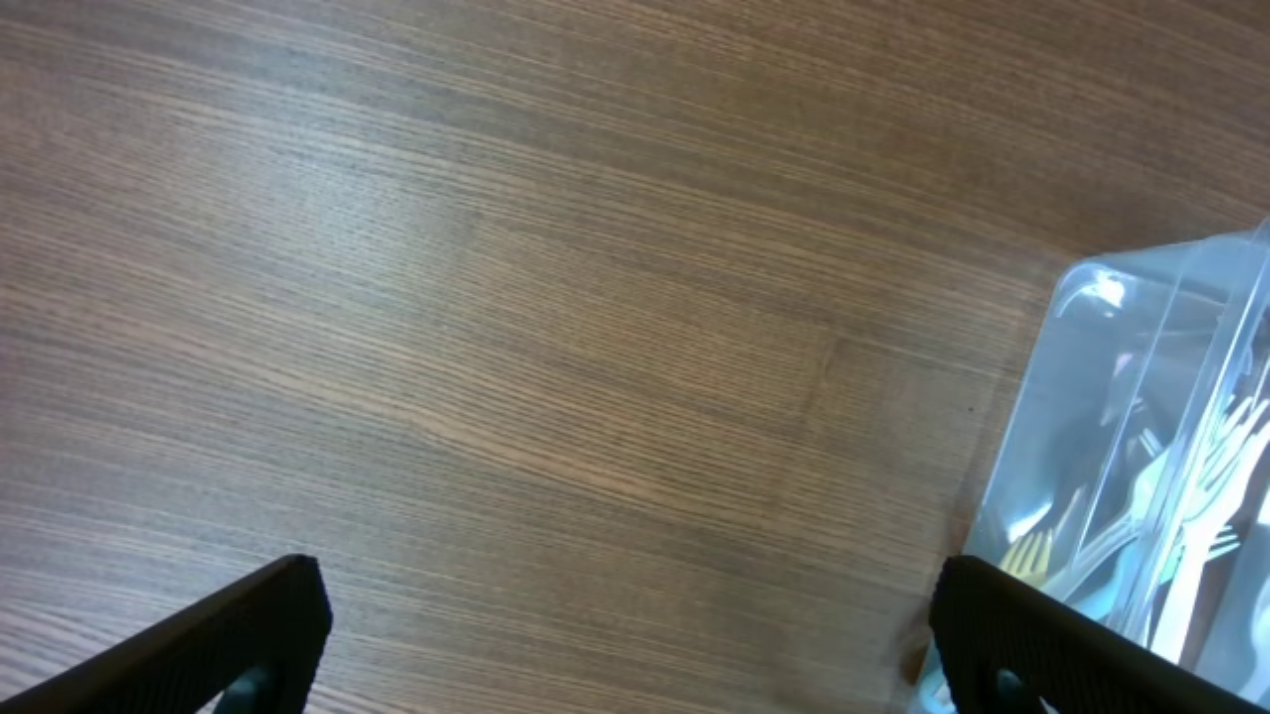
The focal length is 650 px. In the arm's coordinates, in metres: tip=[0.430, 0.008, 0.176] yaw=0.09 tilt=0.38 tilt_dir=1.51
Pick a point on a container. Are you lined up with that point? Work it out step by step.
Container: pixel (1126, 473)
Spot straight below the gripper: (608, 402)
Offset right in the image ≈ 0.244 m
Offset up in the image ≈ -0.035 m
Image right, in the arm's axes = (cos(yaw), sin(yaw)) = (cos(0.09), sin(0.09)) = (0.996, 0.090)
Image up, in the arm's axes = (-sin(yaw), cos(yaw)) = (-0.090, 0.996)
Move = offset right × image right + offset up × image up = 0.244 × (0.996, 0.090) + (-0.035) × (-0.090, 0.996) = (0.246, -0.013) m
New position = tip + move = (0.430, 0.008) + (0.246, -0.013) = (0.676, -0.005) m
Length of the move = √(0.246² + (-0.013)²) = 0.246 m
Lined up (within 0.02 m)? 0.246 ≥ 0.02, so no
